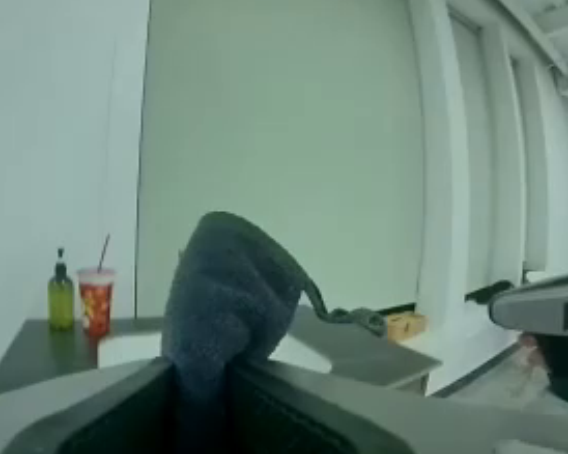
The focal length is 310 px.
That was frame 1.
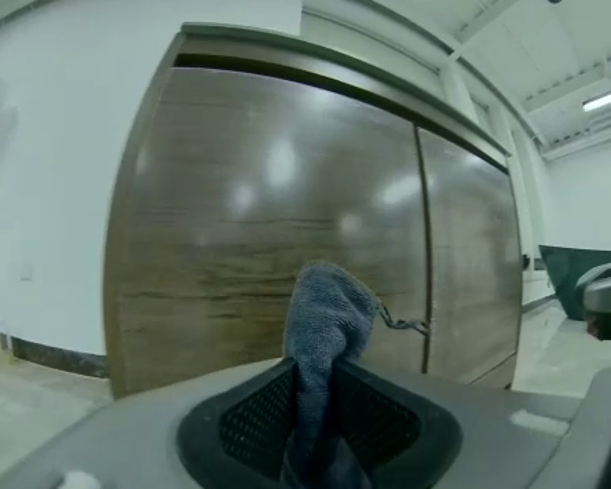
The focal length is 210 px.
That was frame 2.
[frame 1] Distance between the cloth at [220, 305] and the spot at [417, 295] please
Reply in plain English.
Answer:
I'd say 6.2 feet.
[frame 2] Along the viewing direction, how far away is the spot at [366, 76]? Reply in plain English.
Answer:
About 0.9 feet from the camera.
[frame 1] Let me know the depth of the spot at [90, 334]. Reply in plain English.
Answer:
That's 1.9 feet.
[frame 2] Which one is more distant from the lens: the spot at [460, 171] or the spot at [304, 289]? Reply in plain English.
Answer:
Probably the spot at [460, 171].
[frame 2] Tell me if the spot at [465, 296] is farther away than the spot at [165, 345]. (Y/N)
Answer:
Y
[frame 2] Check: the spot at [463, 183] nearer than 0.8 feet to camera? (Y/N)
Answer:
N
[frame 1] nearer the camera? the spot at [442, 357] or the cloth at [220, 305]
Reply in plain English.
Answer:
The closer one is the cloth at [220, 305].
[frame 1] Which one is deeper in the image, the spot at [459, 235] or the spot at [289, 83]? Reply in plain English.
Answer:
The spot at [459, 235] is the more distant one.
